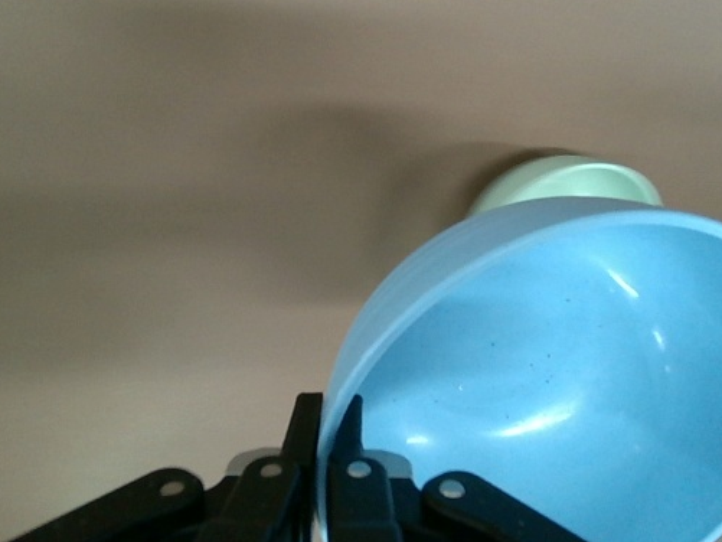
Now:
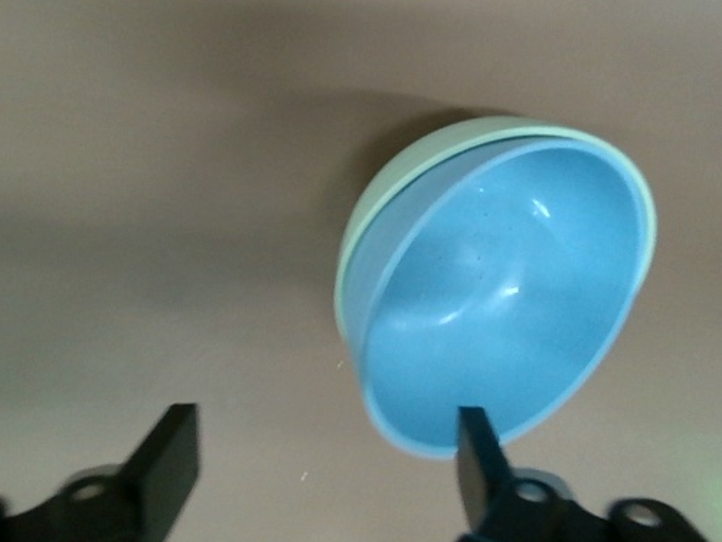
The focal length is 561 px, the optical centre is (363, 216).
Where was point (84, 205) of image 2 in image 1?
[303, 221]
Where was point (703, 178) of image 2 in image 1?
[699, 178]
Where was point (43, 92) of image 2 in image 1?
[291, 152]
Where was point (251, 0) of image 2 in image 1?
[420, 89]
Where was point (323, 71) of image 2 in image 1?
[458, 127]
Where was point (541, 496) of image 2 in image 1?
on the gripper
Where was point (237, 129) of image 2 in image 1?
[403, 167]
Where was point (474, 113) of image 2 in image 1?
[549, 146]
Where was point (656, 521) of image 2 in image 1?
on the gripper
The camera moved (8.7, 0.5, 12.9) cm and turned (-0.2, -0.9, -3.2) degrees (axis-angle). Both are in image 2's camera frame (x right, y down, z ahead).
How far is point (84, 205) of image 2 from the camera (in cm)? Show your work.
In image 1: (303, 221)
Lens distortion: small
Without the rotation = (303, 221) rotated by (0.2, 0.9, 3.2) degrees = (312, 216)
Disparity in x = 312 − 84 = 228 px
Pixels from centre = 312 − 363 = -51 px
Depth = (focal length × move right − pixels from centre × move ahead) / disparity = (561 × 8.7 − (-51) × 12.9) / 228 = (4880.7 − (-657.9)) / 228 = 5538.6 / 228 = 24.3 cm
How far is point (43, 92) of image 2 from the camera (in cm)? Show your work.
In image 1: (291, 152)
Lens distortion: small
Without the rotation = (291, 152) rotated by (0.2, 0.9, 3.2) degrees = (304, 146)
Disparity in x = 304 − 43 = 261 px
Pixels from centre = 304 − 363 = -59 px
Depth = (focal length × move right − pixels from centre × move ahead) / disparity = (561 × 8.7 − (-59) × 12.9) / 261 = (4880.7 − (-761.1)) / 261 = 5641.8 / 261 = 21.6 cm
